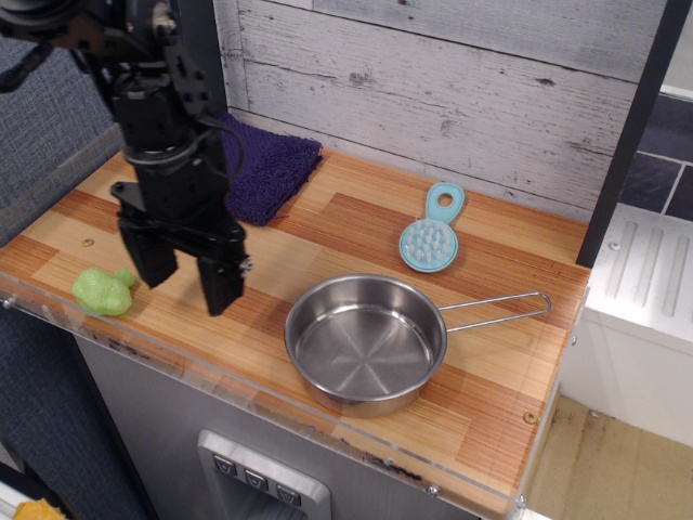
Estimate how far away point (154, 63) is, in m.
0.353
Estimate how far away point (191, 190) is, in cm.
37.2
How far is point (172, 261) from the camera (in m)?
0.441
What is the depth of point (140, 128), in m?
0.341
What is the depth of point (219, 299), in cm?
39.3
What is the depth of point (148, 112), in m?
0.334
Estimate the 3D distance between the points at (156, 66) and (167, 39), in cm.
4.6
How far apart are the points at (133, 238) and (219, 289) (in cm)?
6.7
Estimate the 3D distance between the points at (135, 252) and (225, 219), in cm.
7.6
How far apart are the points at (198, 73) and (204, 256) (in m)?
0.101
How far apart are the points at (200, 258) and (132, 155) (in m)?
0.069
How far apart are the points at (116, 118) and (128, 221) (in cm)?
7.5
